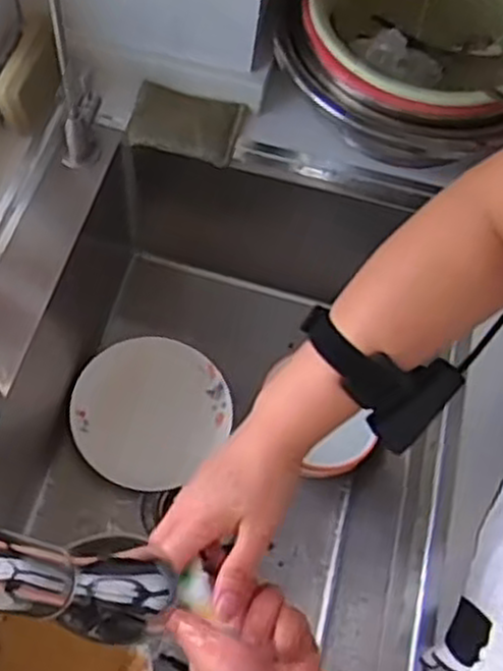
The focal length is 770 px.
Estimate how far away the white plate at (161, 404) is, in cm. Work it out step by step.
Edge pixels: (69, 414), (233, 414)
Real size ≈ 18.4 cm
Apparent size = 233 - 69 = 164 px
Depth = focal length × real size / apparent size = 770 × 18.4 / 164 = 86.4 cm
